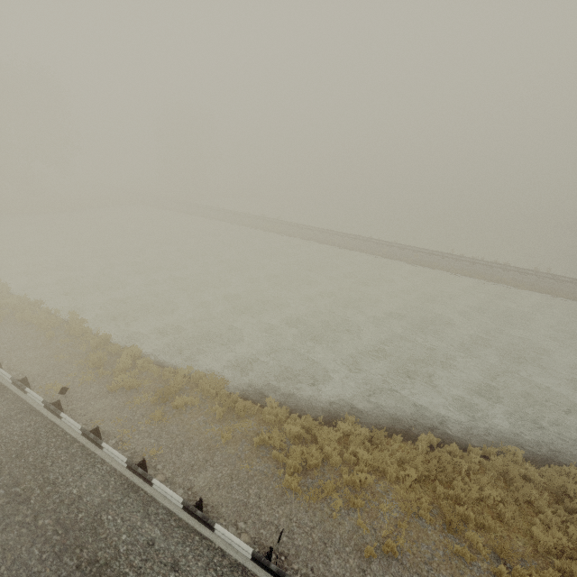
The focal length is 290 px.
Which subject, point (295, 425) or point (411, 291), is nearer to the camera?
point (295, 425)

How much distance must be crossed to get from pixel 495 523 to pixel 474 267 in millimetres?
26190

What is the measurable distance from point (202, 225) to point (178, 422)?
111 ft

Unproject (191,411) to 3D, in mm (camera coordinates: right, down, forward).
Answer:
(-3559, 4519, 10594)

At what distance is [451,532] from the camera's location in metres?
7.68

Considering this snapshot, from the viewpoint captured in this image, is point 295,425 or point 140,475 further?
point 295,425

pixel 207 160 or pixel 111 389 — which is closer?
pixel 111 389

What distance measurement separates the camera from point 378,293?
23547mm

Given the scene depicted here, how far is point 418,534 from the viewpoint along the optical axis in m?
7.65

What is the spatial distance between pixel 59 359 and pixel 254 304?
10.8 metres

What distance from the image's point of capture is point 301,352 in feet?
50.0

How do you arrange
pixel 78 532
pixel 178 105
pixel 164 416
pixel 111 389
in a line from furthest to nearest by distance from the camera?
1. pixel 178 105
2. pixel 111 389
3. pixel 164 416
4. pixel 78 532

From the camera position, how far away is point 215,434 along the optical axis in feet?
32.2

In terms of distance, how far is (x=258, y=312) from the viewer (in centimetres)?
1895

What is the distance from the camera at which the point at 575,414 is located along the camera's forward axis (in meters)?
12.8

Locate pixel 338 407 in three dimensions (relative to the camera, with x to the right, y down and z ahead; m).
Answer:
(2.04, 4.84, 11.79)

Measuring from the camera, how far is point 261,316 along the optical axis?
60.5 feet

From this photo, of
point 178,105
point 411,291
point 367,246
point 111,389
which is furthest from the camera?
point 178,105

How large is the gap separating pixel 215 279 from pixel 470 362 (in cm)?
1815
